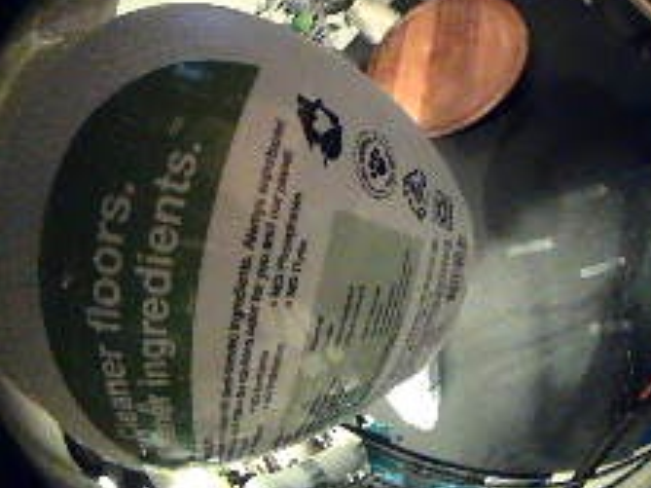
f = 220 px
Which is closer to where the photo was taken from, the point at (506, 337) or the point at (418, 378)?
The point at (506, 337)
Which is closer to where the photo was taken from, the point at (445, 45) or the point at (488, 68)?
The point at (488, 68)
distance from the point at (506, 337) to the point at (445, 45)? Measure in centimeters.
38.3 cm
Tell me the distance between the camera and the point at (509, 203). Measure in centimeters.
18.5 cm
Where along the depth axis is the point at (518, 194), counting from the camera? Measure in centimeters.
17.7 cm
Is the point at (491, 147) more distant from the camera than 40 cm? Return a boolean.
False
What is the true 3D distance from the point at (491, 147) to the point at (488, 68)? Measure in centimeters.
9.7 cm
